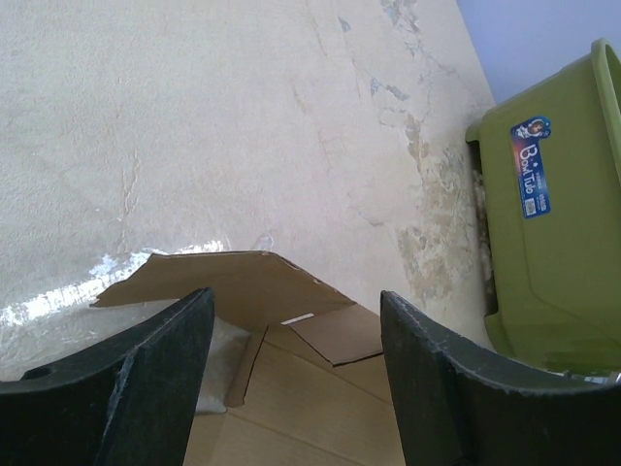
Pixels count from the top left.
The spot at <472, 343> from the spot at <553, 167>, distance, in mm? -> 390 mm
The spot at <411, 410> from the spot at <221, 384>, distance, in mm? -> 158 mm
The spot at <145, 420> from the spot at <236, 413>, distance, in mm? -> 156 mm
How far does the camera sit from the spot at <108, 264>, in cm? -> 20.5 cm
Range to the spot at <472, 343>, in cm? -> 9.3 cm
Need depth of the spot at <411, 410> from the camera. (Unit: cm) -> 10.2 cm
